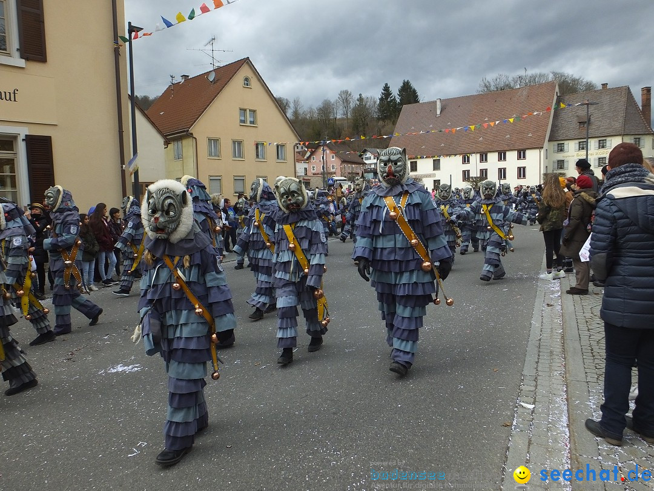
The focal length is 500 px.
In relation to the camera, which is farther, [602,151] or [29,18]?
[602,151]

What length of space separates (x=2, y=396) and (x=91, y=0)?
1414 centimetres

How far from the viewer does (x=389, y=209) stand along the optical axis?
509 cm

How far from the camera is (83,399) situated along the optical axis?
15.8 feet

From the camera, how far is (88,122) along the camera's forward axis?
15.4 meters

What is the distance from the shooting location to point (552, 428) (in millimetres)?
3730

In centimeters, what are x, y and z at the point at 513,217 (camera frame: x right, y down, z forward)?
(385, -58, 1023)

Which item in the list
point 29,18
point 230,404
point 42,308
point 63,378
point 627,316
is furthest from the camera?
point 29,18

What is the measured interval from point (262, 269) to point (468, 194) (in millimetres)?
9324

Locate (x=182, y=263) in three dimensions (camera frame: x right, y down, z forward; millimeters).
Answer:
(-1061, 131, 3646)

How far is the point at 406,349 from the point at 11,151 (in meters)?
13.7

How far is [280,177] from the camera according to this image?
670 centimetres

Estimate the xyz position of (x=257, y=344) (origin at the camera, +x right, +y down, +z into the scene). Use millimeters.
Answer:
(-901, 1275, 6395)

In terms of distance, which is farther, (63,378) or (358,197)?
(358,197)

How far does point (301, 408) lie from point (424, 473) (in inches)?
54.4

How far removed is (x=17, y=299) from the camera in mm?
6559

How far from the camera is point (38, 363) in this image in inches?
237

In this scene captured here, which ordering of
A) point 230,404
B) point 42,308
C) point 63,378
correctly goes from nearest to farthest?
point 230,404, point 63,378, point 42,308

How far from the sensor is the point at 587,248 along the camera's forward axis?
568 cm

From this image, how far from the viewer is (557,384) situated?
4562 millimetres

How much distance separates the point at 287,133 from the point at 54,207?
98.9ft

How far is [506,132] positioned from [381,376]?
186 feet
